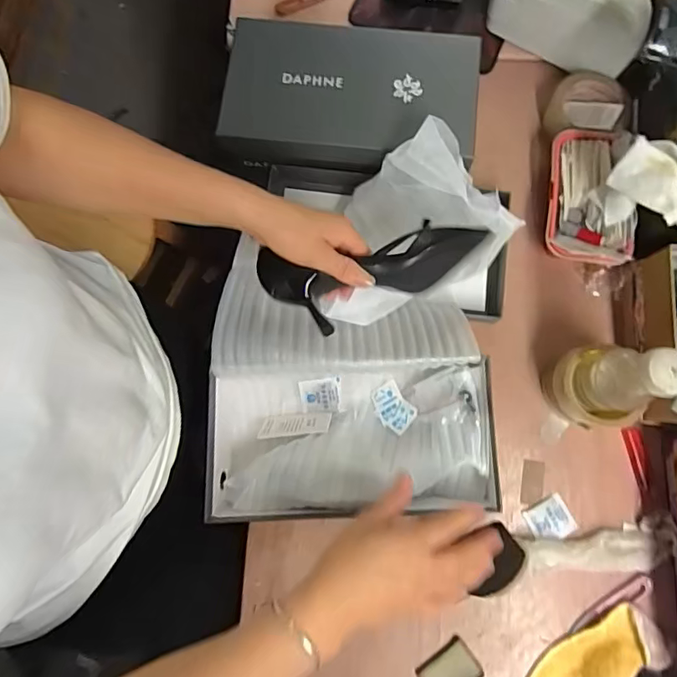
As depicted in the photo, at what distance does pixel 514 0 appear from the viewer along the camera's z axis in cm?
56.5

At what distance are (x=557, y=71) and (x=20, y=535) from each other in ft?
2.407

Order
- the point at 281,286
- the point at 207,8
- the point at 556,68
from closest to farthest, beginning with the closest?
1. the point at 281,286
2. the point at 556,68
3. the point at 207,8

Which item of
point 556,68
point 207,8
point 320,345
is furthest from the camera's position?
point 207,8

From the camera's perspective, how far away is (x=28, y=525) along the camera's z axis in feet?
0.944

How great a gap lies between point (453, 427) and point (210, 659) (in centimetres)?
28.1

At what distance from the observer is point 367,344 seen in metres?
0.534

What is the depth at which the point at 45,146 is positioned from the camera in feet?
1.267

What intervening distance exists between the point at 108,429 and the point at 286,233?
205 millimetres

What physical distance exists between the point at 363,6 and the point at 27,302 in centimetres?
63.5

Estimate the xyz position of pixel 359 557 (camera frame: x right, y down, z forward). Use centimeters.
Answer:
(1.8, 16.5, 40.3)

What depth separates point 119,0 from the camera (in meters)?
1.393

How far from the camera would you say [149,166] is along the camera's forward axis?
409 millimetres

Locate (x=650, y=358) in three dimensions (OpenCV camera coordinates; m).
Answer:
(0.270, 0.016, 0.416)

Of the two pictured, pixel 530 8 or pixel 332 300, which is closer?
pixel 332 300

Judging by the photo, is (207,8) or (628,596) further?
(207,8)

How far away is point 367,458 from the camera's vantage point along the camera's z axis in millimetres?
532

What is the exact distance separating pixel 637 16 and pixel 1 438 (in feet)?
2.227

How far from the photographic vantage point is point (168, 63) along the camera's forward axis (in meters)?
1.446

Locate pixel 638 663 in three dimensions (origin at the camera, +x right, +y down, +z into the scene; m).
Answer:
(0.308, 0.328, 0.526)

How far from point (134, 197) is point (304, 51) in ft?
0.952

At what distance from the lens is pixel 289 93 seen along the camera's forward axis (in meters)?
0.563

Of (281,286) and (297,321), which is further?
(297,321)
